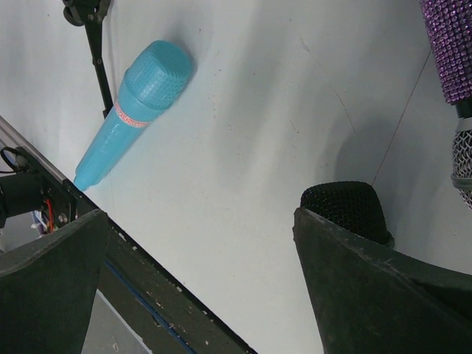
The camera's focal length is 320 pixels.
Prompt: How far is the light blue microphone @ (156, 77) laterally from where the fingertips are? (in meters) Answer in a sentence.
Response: The lateral shift required before the jaws line up with the light blue microphone @ (156, 77) is 0.033 m left.

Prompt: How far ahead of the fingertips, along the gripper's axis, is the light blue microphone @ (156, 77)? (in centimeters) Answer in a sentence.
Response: In the pointing direction, the distance still to close between the jaws and the light blue microphone @ (156, 77) is 12.4 cm.

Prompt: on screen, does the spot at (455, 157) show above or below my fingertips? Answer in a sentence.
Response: The spot at (455, 157) appears above the fingertips in the photo.

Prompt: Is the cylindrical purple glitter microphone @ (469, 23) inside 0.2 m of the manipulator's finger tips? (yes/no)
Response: yes

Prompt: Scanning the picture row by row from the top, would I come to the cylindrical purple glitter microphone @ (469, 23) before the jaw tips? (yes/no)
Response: Yes.

